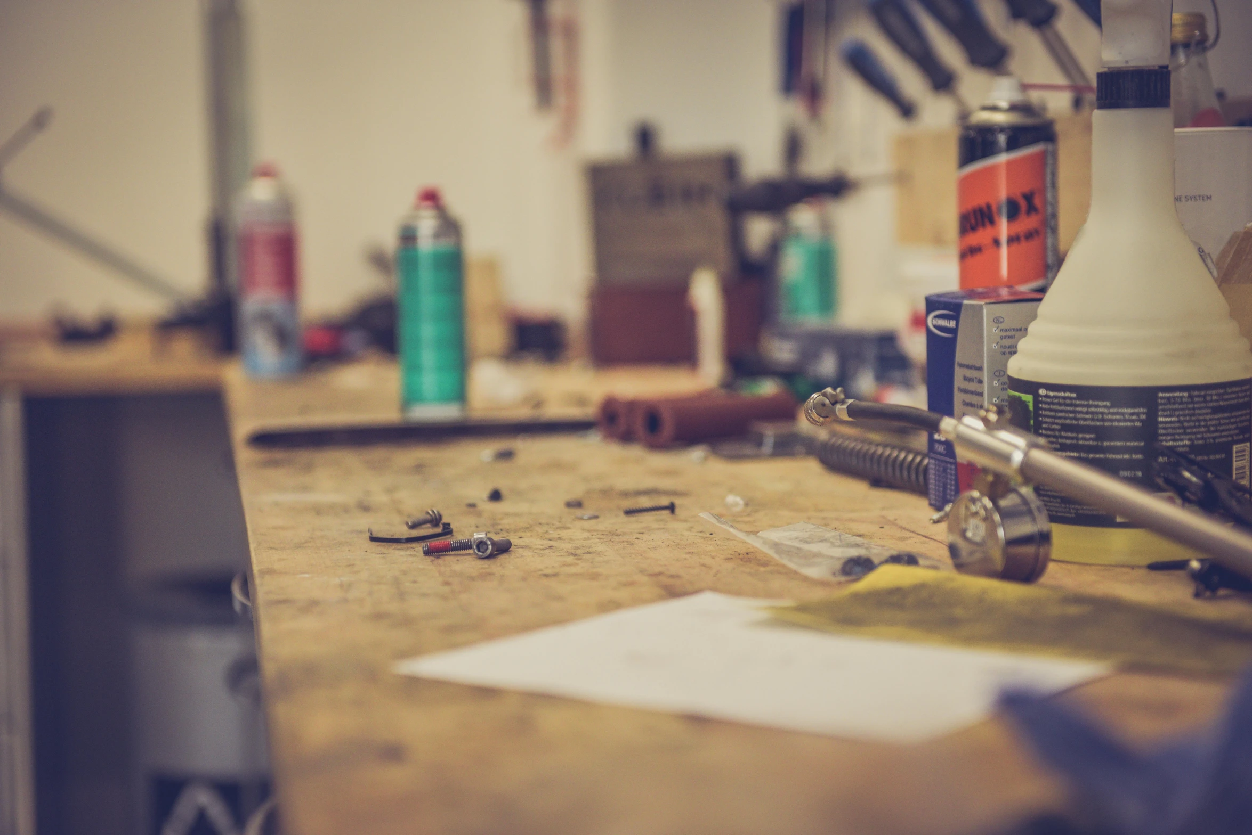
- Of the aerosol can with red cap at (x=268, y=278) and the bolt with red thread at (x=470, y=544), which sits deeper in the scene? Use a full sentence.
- Ranking the aerosol can with red cap at (x=268, y=278) and the bolt with red thread at (x=470, y=544) by depth, the farther comes out as the aerosol can with red cap.
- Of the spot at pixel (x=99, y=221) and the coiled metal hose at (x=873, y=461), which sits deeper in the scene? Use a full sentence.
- Ranking the spot at pixel (x=99, y=221) and the coiled metal hose at (x=873, y=461) by depth, the farther comes out as the spot at pixel (x=99, y=221).
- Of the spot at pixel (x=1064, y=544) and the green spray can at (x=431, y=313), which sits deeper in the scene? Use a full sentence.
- Ranking the spot at pixel (x=1064, y=544) and the green spray can at (x=431, y=313) by depth, the farther comes out as the green spray can at (x=431, y=313).
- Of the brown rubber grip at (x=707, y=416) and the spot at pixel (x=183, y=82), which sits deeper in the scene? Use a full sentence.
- Ranking the brown rubber grip at (x=707, y=416) and the spot at pixel (x=183, y=82) by depth, the farther comes out as the spot at pixel (x=183, y=82).
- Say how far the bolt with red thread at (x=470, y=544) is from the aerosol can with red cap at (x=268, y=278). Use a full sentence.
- As the crow flies, the bolt with red thread at (x=470, y=544) to the aerosol can with red cap at (x=268, y=278) is 97 cm.
